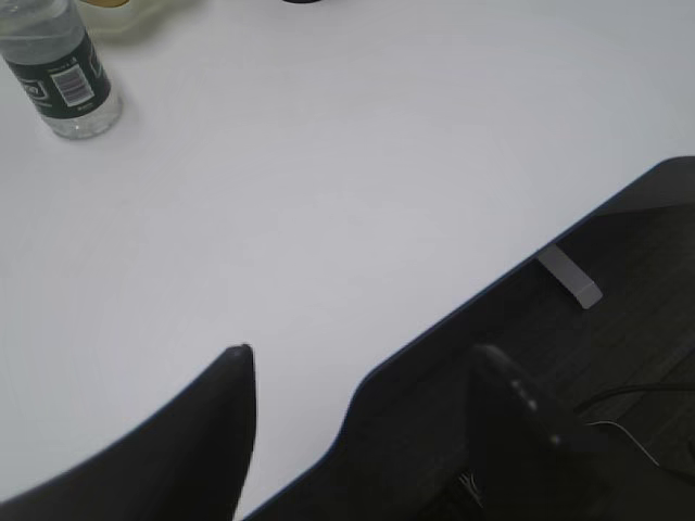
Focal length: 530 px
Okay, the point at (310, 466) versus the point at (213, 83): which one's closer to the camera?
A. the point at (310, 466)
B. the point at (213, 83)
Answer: A
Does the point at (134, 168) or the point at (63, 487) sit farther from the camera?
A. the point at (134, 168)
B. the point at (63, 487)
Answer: A
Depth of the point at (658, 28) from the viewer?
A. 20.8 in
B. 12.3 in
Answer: A
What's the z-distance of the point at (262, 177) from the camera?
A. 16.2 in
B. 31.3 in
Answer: A
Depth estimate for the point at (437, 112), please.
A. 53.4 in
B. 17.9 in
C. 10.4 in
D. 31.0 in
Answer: B
